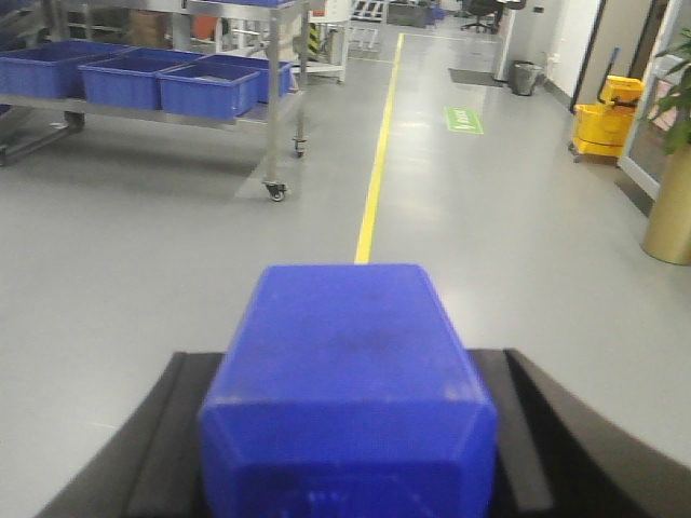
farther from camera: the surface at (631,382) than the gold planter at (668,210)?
no
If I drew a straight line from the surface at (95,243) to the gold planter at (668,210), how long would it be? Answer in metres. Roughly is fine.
2.3 metres
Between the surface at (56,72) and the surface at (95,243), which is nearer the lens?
the surface at (95,243)
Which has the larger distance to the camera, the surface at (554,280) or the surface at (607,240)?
the surface at (607,240)
